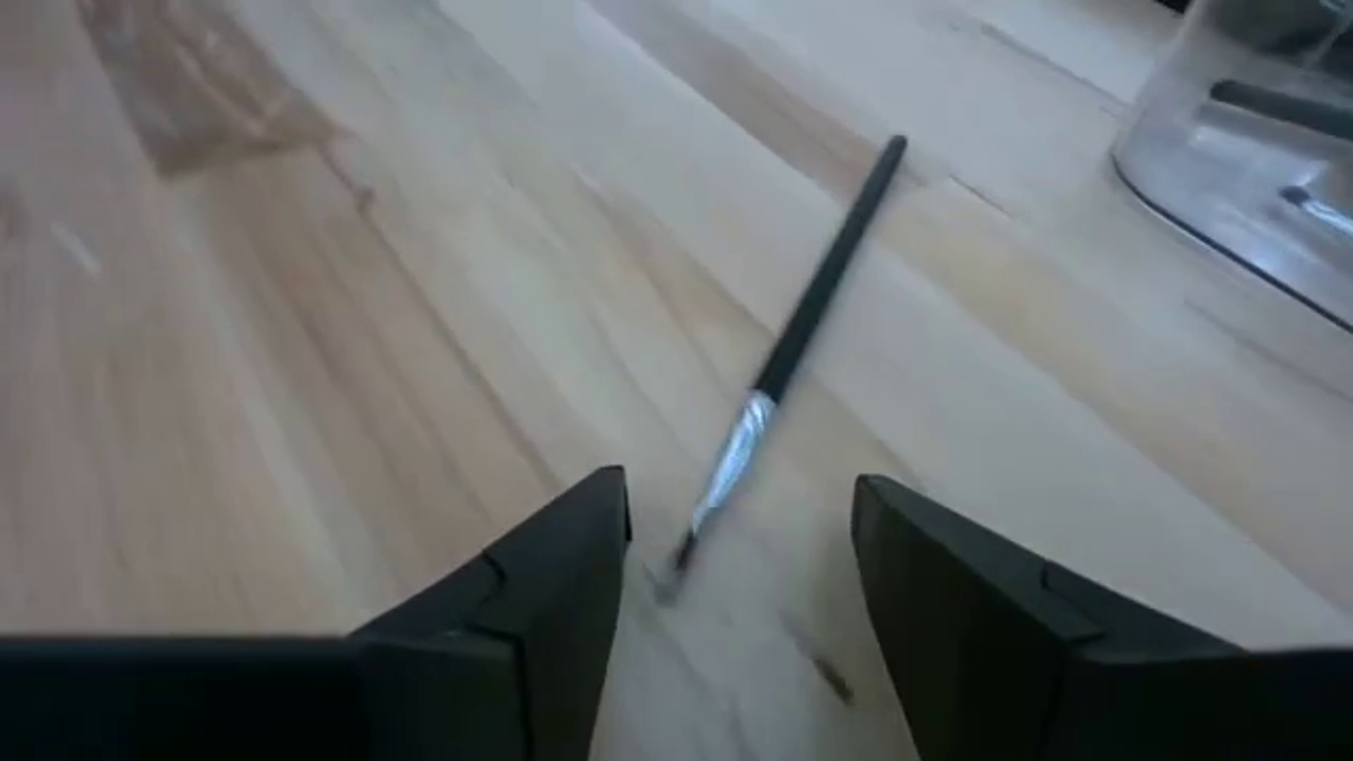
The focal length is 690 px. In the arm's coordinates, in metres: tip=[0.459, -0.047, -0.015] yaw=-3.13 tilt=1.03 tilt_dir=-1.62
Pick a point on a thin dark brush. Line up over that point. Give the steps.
Thin dark brush: pixel (800, 347)
Going straight down, the gripper lands at: (734, 521)
Offset right in the picture ≈ 0.015 m
Offset up in the picture ≈ 0.039 m
Picture right, in the arm's axes = (cos(yaw), sin(yaw)) = (cos(-3.13), sin(-3.13)) = (-1.000, -0.012)
Picture up, in the arm's axes = (-sin(yaw), cos(yaw)) = (0.012, -1.000)
Move = offset right × picture right + offset up × picture up = 0.015 × (-1.000, -0.012) + 0.039 × (0.012, -1.000) = (-0.015, -0.039) m
Goal = tip + move = (0.459, -0.047) + (-0.015, -0.039) = (0.444, -0.086) m
Length of the move = √((-0.015)² + (-0.039)²) = 0.042 m
Lined up to begin with (within 0.02 m)? 0.042 ≥ 0.02, so no
